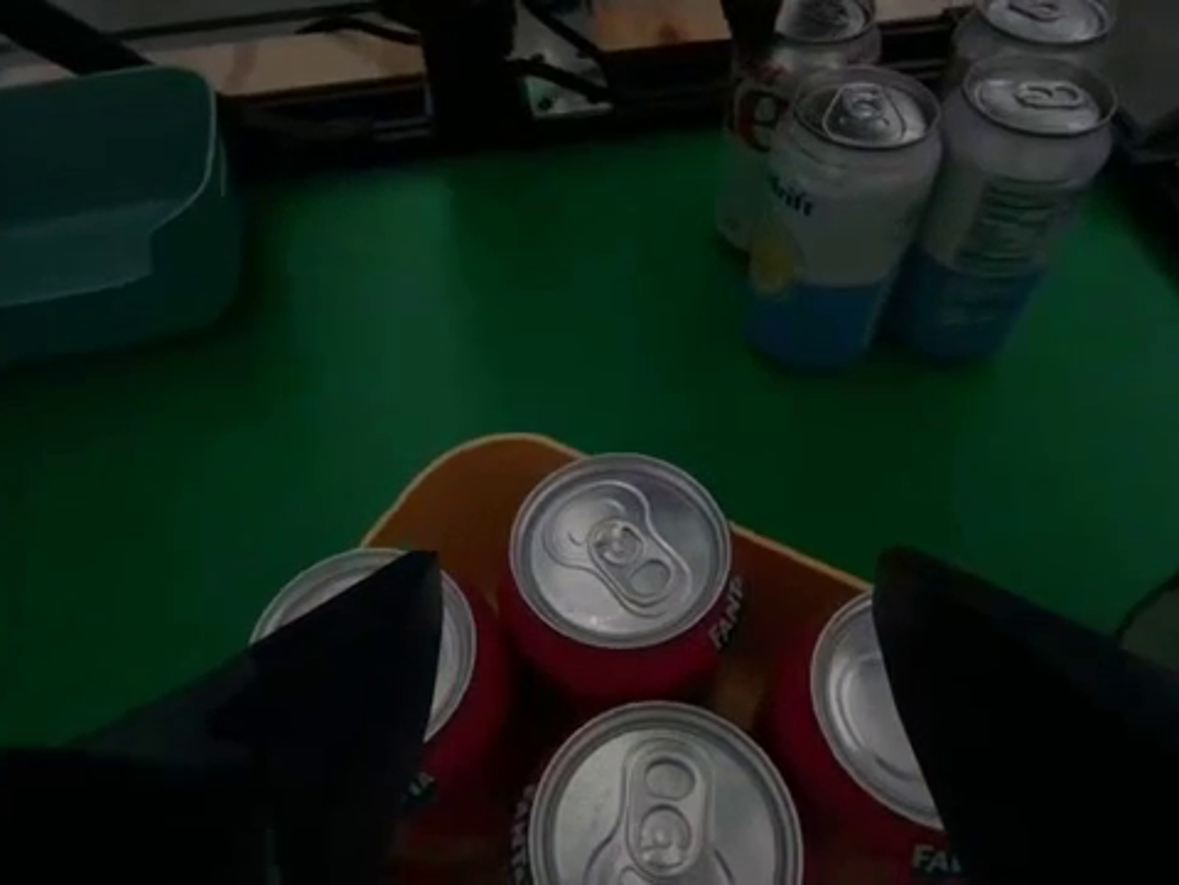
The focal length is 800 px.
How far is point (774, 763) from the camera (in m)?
0.181
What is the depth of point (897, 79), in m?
0.315
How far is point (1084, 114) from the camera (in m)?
0.297
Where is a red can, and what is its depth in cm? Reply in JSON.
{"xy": [620, 593], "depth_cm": 18.9}
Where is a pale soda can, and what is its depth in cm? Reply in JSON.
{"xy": [1030, 111], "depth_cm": 29.9}
